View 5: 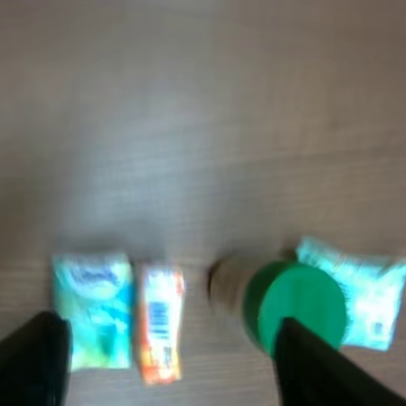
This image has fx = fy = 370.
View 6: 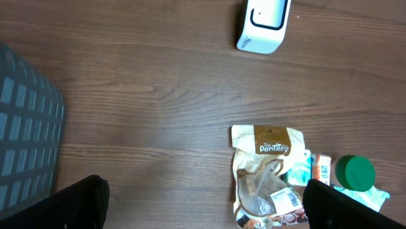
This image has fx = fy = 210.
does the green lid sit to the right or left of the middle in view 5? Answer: right
